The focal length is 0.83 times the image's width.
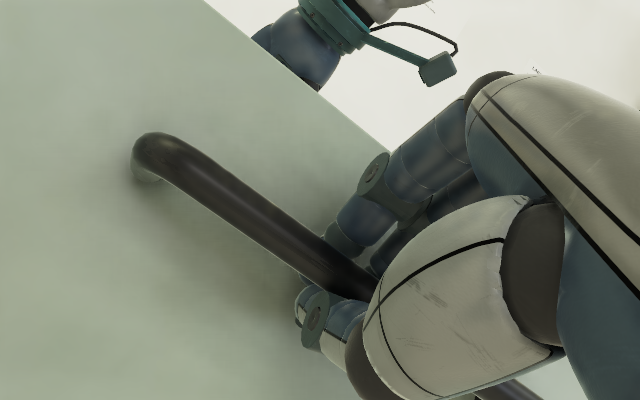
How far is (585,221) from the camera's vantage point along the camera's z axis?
72 mm

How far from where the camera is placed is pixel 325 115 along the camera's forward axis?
200 mm

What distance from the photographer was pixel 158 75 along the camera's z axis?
0.179 meters

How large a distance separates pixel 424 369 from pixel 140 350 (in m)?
0.109

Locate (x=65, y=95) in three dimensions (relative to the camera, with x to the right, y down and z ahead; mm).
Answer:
(-81, -33, 169)

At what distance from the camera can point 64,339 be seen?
0.164 meters

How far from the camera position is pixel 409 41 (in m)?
1.513

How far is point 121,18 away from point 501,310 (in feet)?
0.507

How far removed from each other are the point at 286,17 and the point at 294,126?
0.826 feet

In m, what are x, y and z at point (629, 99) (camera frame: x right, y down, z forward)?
(1.051, -0.341, 1.809)

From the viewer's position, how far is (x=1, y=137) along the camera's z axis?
0.530 ft

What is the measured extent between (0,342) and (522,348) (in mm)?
148

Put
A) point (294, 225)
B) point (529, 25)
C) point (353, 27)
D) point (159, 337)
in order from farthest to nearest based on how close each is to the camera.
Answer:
point (529, 25) > point (353, 27) > point (159, 337) > point (294, 225)

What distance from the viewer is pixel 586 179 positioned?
7.7 centimetres

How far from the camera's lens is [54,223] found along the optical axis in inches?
6.49

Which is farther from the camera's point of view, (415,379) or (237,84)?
(237,84)

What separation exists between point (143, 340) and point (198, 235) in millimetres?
38

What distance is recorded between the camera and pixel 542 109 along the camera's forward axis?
9.7cm

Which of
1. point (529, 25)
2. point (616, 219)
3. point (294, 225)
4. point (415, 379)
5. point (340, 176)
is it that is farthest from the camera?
point (529, 25)

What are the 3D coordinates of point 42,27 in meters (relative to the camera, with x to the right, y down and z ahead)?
(-0.087, -0.054, 0.168)

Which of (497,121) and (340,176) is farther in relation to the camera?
(340,176)

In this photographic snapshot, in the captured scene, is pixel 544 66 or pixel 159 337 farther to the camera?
pixel 544 66

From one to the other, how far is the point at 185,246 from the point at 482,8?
64.81 inches
